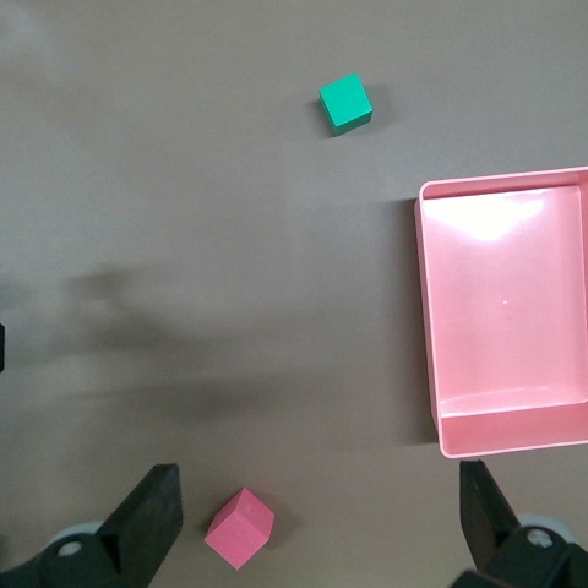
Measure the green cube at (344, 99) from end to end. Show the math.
Real size ≈ 5.5 cm
Endpoints: (336, 81), (356, 126)
Size in the image = √((356 − 336)² + (126 − 81)²) = 49 px
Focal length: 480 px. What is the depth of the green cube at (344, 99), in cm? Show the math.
Distance = focal length × real size / size in the image = 480 × 5.5 / 49 = 53.9 cm
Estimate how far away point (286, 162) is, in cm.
60.8
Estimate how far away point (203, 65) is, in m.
0.591
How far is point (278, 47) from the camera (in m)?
0.590
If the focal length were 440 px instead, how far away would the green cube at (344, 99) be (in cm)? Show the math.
Distance = focal length × real size / size in the image = 440 × 5.5 / 49 = 49.4 cm
